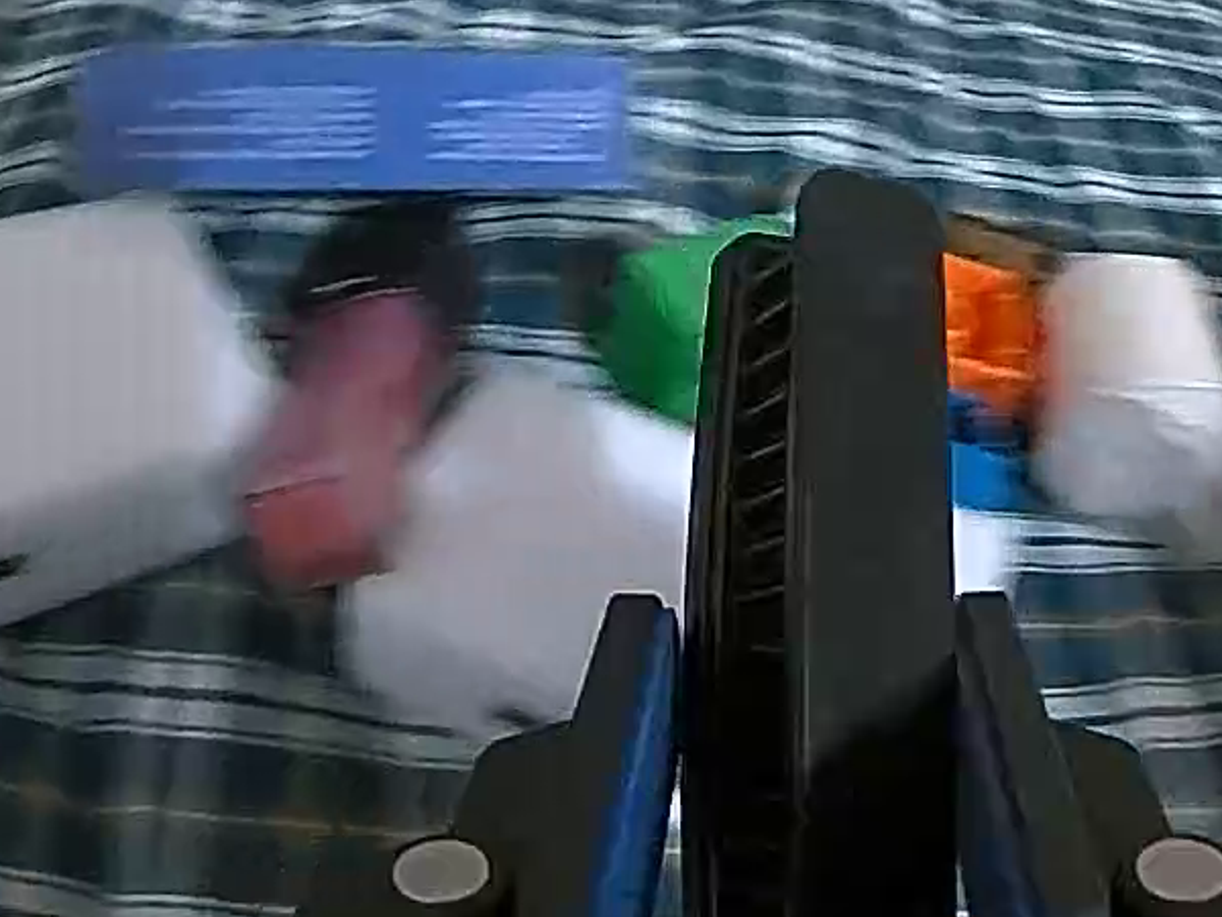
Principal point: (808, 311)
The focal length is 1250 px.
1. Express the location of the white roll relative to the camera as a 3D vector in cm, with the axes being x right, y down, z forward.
(5.8, 1.5, 21.1)
